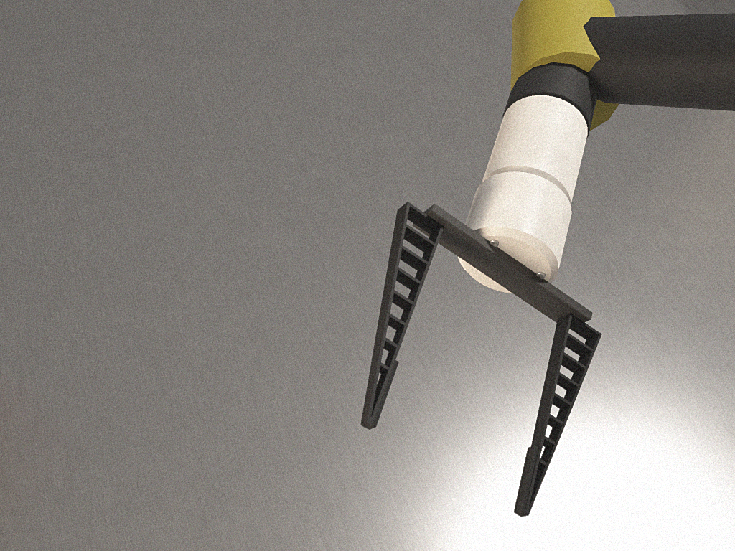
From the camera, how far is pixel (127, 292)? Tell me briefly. The camera sees pixel (127, 292) at a depth of 136.0 cm.
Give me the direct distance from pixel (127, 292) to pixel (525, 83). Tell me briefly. Pixel (127, 292) and pixel (525, 83) sit about 102.4 cm from each other.
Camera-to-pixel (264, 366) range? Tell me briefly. In this image, the depth of pixel (264, 366) is roughly 127.6 cm.
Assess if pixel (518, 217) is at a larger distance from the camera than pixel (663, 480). Nope
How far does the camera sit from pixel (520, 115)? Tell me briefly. Along the camera's viewing axis, pixel (520, 115) is 47.3 cm out.
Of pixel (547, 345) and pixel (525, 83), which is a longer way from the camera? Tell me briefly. Between pixel (525, 83) and pixel (547, 345), the one that lies farther from the camera is pixel (547, 345).
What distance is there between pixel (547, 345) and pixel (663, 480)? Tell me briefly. The distance from pixel (547, 345) to pixel (663, 480) is 27.7 cm.
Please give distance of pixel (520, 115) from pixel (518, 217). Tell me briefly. A straight line from pixel (520, 115) to pixel (518, 217) would be 8.7 cm long.
